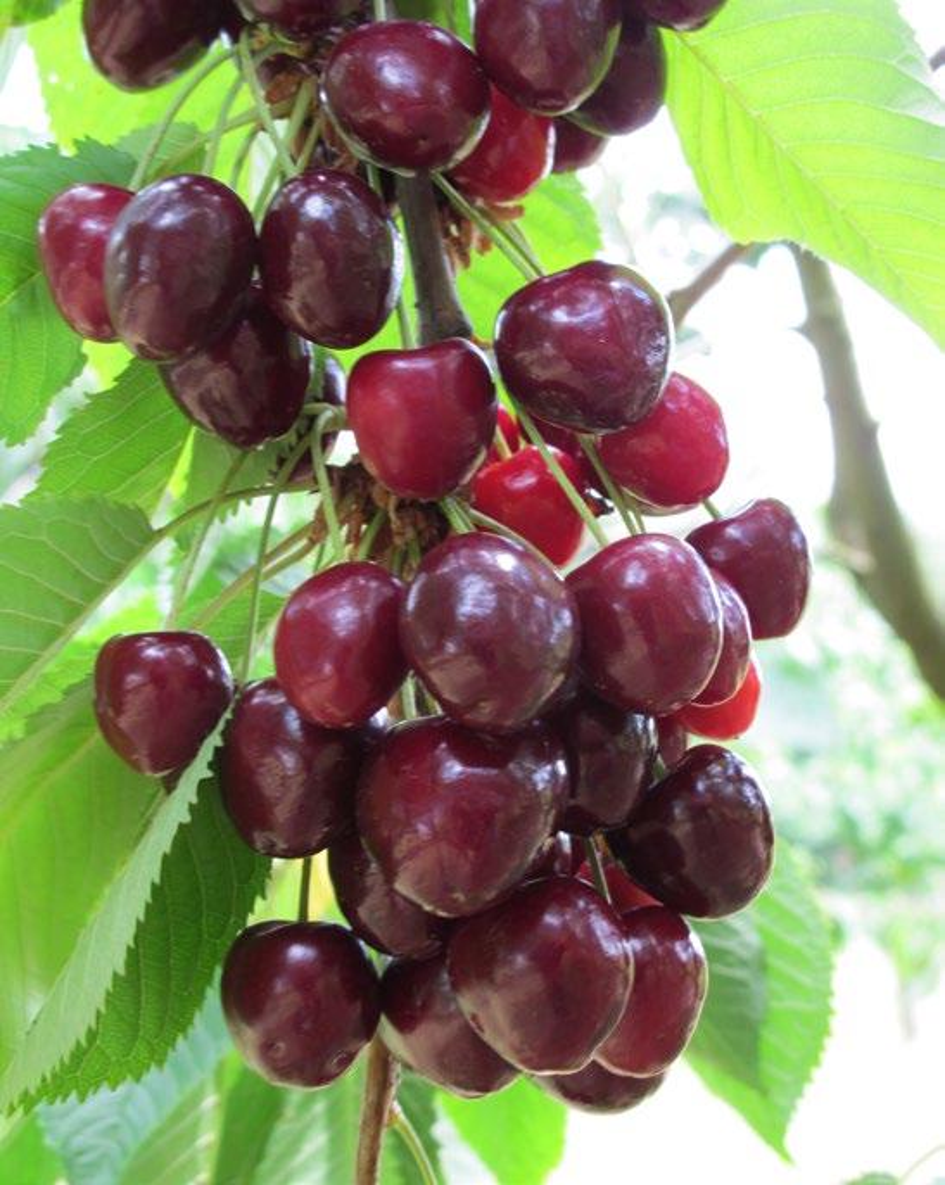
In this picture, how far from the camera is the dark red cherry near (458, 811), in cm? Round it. 27 centimeters
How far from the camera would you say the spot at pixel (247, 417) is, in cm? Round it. 31 centimeters
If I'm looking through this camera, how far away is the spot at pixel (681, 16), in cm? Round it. 32 centimeters
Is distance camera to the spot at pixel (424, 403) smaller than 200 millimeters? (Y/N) N
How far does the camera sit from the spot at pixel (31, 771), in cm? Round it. 34 centimeters
